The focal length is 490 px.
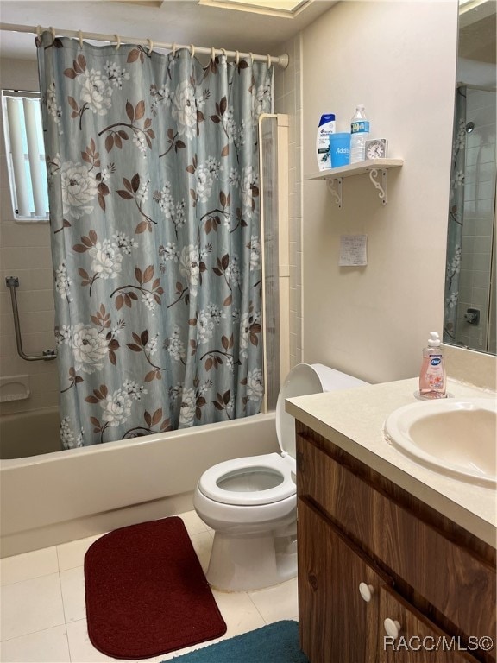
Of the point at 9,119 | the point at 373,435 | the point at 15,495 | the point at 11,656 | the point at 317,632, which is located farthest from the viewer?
the point at 9,119

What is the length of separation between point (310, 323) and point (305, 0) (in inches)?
53.1

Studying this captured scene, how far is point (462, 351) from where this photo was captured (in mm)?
1485

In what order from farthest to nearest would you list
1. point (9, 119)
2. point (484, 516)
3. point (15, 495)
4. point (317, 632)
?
point (9, 119), point (15, 495), point (317, 632), point (484, 516)

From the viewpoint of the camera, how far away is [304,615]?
4.67ft

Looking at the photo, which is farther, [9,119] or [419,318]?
[9,119]

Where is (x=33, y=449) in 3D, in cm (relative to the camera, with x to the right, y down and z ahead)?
(-131, 72, 296)

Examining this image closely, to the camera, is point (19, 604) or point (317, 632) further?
point (19, 604)

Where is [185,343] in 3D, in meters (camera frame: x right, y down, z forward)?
(-0.31, 0.06, 2.38)

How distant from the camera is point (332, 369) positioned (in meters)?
2.12

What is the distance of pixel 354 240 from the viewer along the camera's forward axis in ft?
6.46

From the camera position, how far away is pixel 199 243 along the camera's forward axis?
231 centimetres

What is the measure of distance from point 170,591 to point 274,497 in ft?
1.89

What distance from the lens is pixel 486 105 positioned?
1.36 metres

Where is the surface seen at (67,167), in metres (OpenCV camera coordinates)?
(-0.76, -0.69, 2.04)

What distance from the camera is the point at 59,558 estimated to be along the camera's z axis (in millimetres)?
2092

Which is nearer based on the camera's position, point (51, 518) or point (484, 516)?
point (484, 516)

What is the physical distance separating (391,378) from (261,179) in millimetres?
1118

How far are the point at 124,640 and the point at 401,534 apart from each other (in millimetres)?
1191

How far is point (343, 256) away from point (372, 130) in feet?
1.63

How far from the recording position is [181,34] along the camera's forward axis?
7.27 ft

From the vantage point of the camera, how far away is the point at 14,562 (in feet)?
6.80

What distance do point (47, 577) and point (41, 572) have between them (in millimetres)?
48
